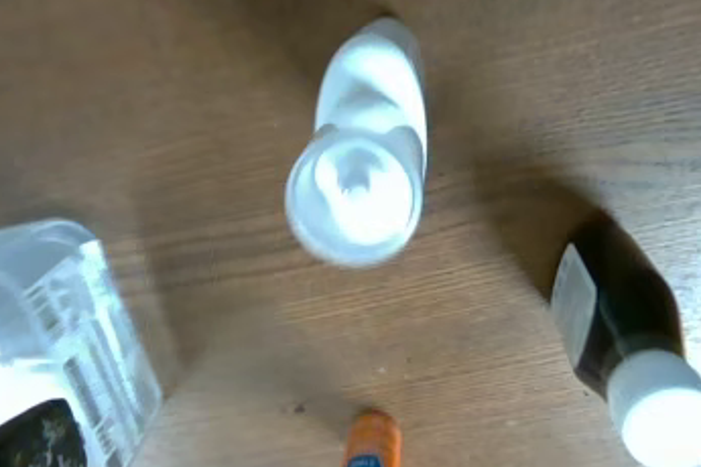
Prompt: If pixel rows were numbered from the bottom of the photo upward, which of the white bottle at (360, 165) or the dark bottle at (614, 307) would sit on a lower-numbered row?
Response: the dark bottle

Prompt: An instruction says 'move ___ from the dark bottle at (614, 307) to reach the white bottle at (360, 165)' in the camera's view. Which word would make it wrong, right or left?
Response: right

Prompt: A list sorted from nearest to farthest from the camera puts the dark bottle at (614, 307) before the white bottle at (360, 165). Is that order correct or wrong?
Response: wrong

Prompt: Considering only the dark bottle at (614, 307) and the white bottle at (360, 165), is the white bottle at (360, 165) in the background or the foreground?
Response: the foreground

Prompt: A lid slides in horizontally and hides the white bottle at (360, 165) only after hiding the dark bottle at (614, 307). From which side of the image does it enter: left or right?
Response: right

Prompt: If you read the image row by row starting at the bottom edge, which of the white bottle at (360, 165) or the dark bottle at (614, 307) comes up first?
Response: the dark bottle

